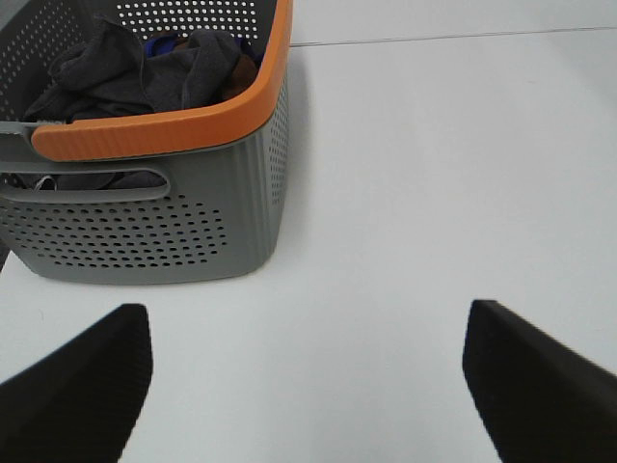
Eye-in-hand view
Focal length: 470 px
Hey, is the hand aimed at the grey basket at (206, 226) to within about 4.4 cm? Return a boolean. false
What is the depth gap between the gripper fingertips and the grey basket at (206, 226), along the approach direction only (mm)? 239 mm
